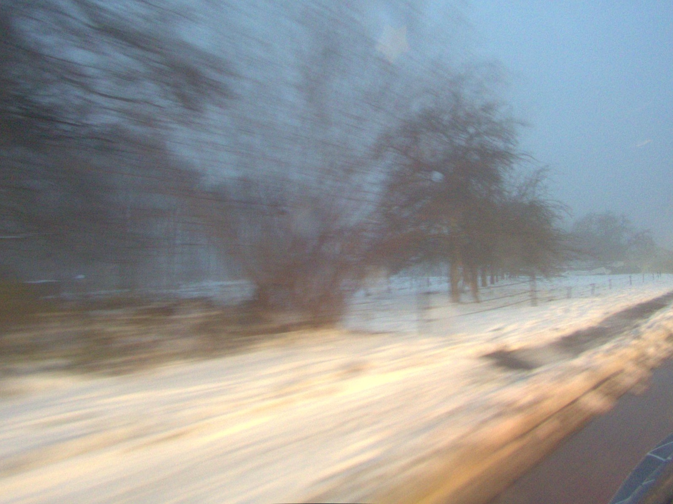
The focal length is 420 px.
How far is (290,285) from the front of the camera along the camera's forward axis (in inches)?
247

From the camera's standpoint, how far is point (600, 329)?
322 inches

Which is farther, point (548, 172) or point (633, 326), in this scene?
point (548, 172)

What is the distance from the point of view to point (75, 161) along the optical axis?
11.9 ft

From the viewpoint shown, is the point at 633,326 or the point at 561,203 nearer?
the point at 633,326

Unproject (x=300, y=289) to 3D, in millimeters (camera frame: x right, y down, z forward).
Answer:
(-505, 503, 5801)

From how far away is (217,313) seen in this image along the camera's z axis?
6.58 meters

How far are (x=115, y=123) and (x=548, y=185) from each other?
21.2 metres

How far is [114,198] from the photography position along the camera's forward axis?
140 inches

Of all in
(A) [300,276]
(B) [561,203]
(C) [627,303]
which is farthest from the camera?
(B) [561,203]

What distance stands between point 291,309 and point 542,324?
5.01m

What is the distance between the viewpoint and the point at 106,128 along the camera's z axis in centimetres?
395

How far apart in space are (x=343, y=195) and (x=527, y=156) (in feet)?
34.6

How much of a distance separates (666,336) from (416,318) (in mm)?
4764

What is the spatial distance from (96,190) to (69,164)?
503 millimetres

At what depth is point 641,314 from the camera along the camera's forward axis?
9544 millimetres

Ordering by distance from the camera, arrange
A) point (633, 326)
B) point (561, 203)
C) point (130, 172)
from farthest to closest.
point (561, 203) > point (633, 326) > point (130, 172)

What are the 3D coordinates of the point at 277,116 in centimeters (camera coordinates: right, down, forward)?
(-23, -50, 159)

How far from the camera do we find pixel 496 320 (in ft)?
27.6

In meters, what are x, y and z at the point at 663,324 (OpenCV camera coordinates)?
(6.15, 1.31, 8.06)

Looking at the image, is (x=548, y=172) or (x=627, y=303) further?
(x=548, y=172)

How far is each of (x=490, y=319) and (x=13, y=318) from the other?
8021mm

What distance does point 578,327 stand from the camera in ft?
26.7
